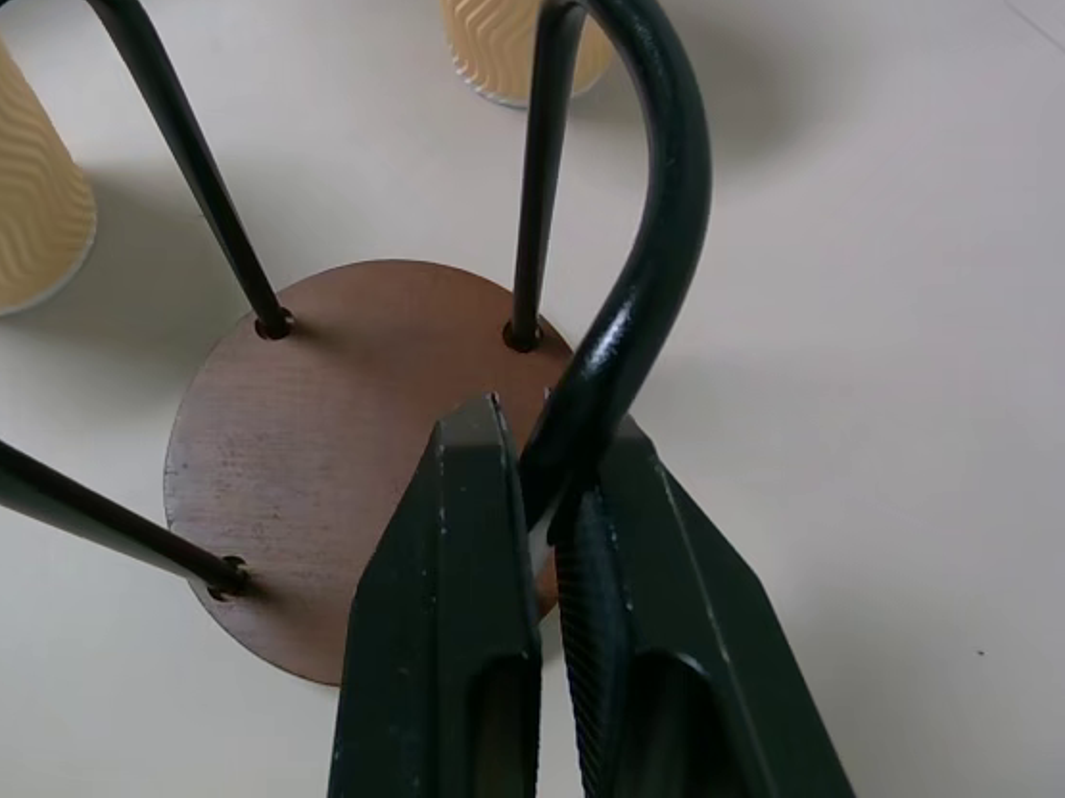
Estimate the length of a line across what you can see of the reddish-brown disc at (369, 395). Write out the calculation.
Actual size ~ 9.5 cm
Edge pixels: (208, 606), (464, 271)
Size in the image = sqrt((464 - 208)**2 + (606 - 271)**2) = 422 px
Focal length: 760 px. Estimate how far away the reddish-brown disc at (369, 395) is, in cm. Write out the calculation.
Depth = focal length * actual size / size in the image = 760 * 9.5 / 422 = 17.1 cm
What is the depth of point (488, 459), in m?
0.07
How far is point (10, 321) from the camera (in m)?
0.21
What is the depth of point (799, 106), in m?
0.23
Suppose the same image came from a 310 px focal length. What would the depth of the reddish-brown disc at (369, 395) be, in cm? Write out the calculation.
Depth = focal length * actual size / size in the image = 310 * 9.5 / 422 = 7.0 cm
